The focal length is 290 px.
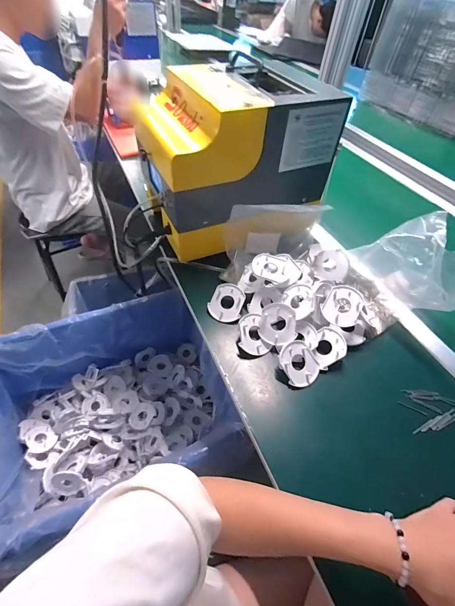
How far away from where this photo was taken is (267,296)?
1.762 ft

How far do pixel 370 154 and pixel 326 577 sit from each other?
1.390 meters

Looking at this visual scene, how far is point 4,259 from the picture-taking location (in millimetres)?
1636

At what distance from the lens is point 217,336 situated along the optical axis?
0.771 meters

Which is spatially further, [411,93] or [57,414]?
[411,93]

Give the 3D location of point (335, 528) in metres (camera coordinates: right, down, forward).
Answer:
(0.107, 0.225, 0.294)

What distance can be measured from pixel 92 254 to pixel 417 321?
133.0 centimetres

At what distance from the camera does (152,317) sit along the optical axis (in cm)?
79.6

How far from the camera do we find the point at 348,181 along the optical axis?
1.230 metres

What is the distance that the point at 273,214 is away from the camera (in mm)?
572

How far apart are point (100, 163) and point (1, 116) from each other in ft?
1.655

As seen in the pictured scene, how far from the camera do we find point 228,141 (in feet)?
1.492

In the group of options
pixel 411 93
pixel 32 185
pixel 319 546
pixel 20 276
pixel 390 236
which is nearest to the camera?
pixel 319 546

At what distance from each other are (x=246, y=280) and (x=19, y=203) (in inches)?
37.44

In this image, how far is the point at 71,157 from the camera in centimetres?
106.6

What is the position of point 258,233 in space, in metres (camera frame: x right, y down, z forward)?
(0.063, -0.143, 0.600)

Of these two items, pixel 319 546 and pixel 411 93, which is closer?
pixel 319 546

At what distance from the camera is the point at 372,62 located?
1.432m

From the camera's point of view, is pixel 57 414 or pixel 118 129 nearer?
pixel 57 414

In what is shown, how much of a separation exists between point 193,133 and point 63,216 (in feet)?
2.567

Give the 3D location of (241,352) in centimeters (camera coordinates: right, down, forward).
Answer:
(2.3, 8.3, 49.4)

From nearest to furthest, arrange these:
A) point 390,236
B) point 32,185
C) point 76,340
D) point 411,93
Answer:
point 390,236
point 76,340
point 32,185
point 411,93

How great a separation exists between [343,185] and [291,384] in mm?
1086
